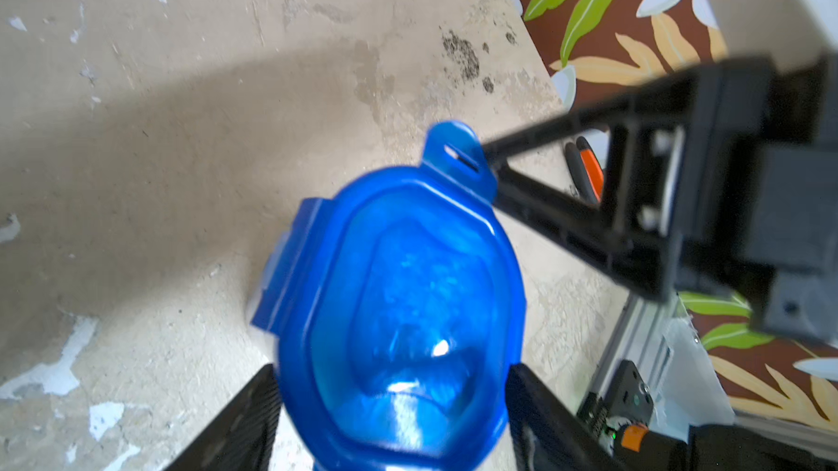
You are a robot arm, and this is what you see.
<question>How far to the left or right of where the gripper is pointing is the blue lid at (384, 419)? Use a full sentence.</question>
<answer>Taken left-right from the claw, the blue lid at (384, 419) is located 0.4 centimetres to the left.</answer>
<question>what depth is the blue lid at (384, 419) at
Use a full sentence.</question>
<answer>Measured from the camera, the blue lid at (384, 419) is 8.5 centimetres away.</answer>
